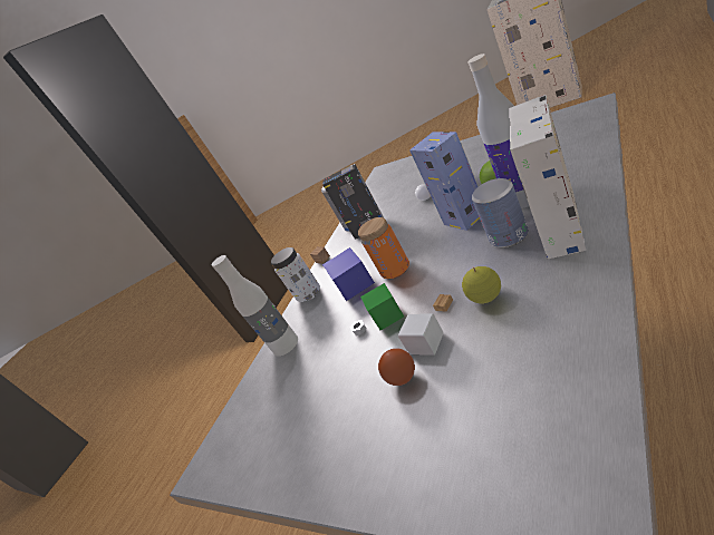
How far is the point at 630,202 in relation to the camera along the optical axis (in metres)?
1.917

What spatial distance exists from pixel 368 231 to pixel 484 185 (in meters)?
0.234

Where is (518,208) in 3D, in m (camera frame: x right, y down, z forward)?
(0.288, -0.105, 0.836)

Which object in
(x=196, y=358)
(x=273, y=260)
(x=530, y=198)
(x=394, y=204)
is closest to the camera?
(x=530, y=198)

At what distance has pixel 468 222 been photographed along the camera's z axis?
0.973m

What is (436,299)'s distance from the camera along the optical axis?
828 millimetres

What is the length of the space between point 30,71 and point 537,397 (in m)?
2.048

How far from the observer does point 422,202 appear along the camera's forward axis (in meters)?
1.174

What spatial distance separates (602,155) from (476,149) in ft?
1.193

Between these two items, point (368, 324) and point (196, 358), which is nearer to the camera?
point (368, 324)

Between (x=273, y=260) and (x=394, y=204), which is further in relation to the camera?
(x=394, y=204)

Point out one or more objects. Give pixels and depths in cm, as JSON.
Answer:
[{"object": "can", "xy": [500, 213], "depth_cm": 82.5}, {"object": "jar", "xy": [296, 274], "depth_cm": 101.9}, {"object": "cube", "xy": [421, 334], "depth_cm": 72.3}, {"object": "box", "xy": [351, 198], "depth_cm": 112.8}]

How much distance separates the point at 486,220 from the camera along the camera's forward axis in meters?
0.846

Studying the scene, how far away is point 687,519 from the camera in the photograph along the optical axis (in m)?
1.025

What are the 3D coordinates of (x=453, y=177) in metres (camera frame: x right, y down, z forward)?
(0.191, -0.177, 0.925)

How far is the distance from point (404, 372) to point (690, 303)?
1.200 metres

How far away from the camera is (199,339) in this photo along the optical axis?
278.0 centimetres

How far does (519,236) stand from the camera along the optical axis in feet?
2.801
